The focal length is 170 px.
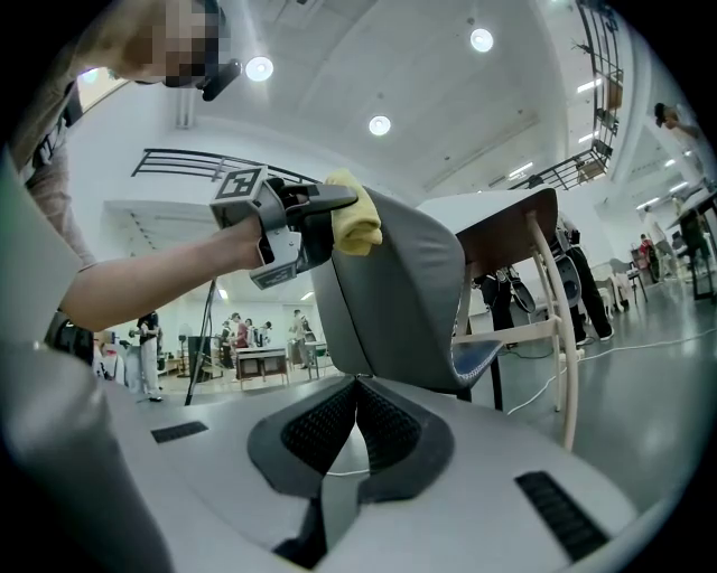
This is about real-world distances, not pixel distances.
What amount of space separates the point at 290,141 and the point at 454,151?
555.5 centimetres

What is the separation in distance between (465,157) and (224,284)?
965.5cm

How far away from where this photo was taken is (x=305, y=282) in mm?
5516

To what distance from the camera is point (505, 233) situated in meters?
0.378

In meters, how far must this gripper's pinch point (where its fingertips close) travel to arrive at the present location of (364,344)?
0.257

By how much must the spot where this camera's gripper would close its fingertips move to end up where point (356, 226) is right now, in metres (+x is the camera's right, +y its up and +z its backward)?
(0.004, 0.141, -0.117)

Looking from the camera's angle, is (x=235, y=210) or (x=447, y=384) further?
(x=447, y=384)

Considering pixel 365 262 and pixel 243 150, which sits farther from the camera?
pixel 243 150

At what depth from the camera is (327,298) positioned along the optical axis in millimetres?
446

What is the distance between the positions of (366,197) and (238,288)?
6.161 meters

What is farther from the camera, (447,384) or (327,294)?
(327,294)

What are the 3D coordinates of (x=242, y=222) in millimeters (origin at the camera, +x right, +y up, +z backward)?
(-154, 91, -190)

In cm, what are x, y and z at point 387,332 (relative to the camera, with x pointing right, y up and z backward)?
(5.0, -7.7, -29.8)

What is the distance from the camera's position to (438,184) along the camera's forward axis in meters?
6.133

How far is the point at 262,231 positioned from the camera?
188mm

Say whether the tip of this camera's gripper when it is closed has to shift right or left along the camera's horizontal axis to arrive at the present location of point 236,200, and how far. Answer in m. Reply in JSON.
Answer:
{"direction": "left", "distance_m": 0.140}

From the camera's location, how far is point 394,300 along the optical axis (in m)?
0.271

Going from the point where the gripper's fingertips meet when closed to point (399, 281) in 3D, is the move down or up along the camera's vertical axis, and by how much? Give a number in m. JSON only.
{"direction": "up", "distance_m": 0.067}

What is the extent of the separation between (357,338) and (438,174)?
7.911m

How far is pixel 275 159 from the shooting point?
2.940m

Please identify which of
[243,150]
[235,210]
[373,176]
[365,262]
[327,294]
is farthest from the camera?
[373,176]

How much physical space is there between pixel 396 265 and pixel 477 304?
2.882 metres

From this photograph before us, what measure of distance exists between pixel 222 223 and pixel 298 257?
0.130 m

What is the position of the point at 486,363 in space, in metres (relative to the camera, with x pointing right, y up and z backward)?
(0.273, -0.156, -0.296)

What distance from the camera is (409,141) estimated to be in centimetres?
433.7

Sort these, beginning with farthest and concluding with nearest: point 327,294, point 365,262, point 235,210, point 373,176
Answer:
point 373,176, point 327,294, point 365,262, point 235,210

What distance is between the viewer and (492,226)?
352 mm
